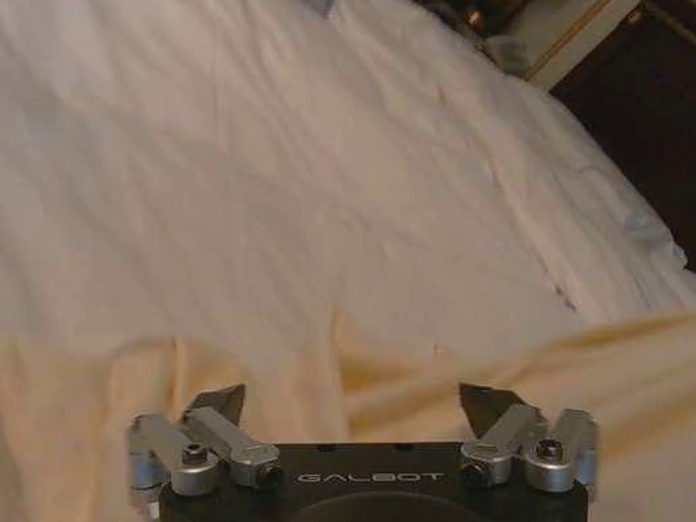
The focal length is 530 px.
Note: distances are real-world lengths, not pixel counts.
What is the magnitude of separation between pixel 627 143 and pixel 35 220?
2.125 metres

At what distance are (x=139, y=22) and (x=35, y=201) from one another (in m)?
0.291

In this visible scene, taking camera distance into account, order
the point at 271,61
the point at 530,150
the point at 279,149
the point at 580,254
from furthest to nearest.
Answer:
the point at 530,150, the point at 580,254, the point at 271,61, the point at 279,149

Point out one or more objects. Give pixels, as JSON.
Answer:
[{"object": "clothes", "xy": [68, 417]}]

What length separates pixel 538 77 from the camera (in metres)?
2.450

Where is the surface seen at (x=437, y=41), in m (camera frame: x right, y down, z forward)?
(0.234, -0.577, 1.415)

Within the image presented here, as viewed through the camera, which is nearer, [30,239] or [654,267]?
[30,239]

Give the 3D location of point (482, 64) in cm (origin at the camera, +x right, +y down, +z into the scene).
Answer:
(40.5, -59.6, 163.5)

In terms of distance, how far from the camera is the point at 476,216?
2.720 feet

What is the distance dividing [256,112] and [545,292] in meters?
0.502

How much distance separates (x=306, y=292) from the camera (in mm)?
444

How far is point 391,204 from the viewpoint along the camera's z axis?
672 millimetres

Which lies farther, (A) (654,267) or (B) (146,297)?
(A) (654,267)

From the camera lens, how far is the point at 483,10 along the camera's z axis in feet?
8.118

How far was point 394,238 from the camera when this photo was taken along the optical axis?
0.614 m

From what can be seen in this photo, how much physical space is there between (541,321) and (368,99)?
42.7 centimetres

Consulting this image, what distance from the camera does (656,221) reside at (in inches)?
67.16

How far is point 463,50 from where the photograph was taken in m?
1.566
